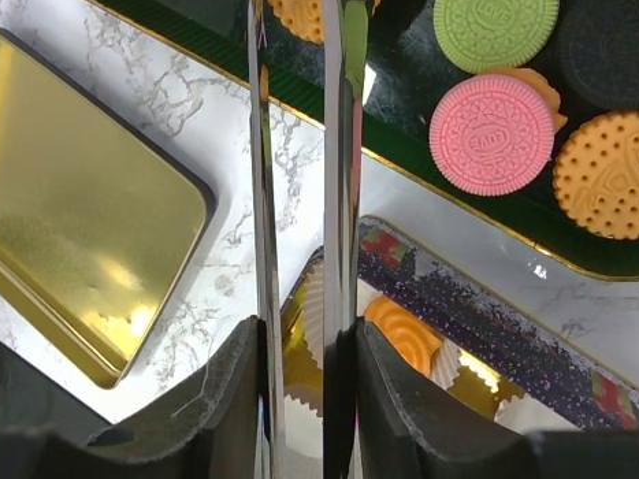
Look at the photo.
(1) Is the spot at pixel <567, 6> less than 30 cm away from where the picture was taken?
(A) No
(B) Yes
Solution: (B) Yes
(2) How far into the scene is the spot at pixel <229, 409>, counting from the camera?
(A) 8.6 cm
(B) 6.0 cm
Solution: (A) 8.6 cm
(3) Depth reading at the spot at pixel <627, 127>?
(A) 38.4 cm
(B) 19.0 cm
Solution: (B) 19.0 cm
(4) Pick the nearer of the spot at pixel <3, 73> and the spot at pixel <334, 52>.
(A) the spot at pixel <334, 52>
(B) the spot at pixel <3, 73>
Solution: (A) the spot at pixel <334, 52>
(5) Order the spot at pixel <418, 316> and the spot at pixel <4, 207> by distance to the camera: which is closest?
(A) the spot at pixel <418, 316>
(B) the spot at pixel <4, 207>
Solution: (A) the spot at pixel <418, 316>
